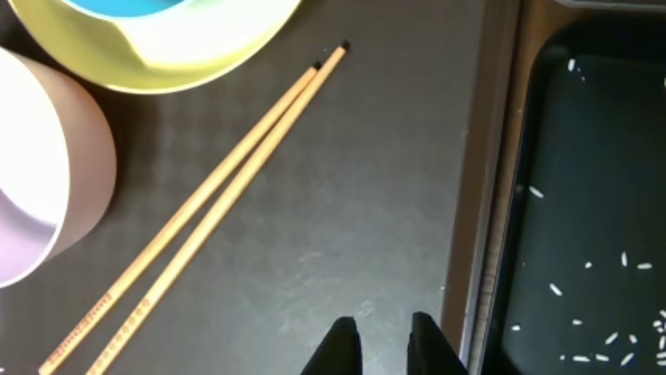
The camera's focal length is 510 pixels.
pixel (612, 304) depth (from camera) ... 21.3 centimeters
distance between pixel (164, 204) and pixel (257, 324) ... 8.0 centimeters
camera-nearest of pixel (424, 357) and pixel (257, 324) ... Pixel (424, 357)
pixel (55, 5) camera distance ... 27.0 centimeters
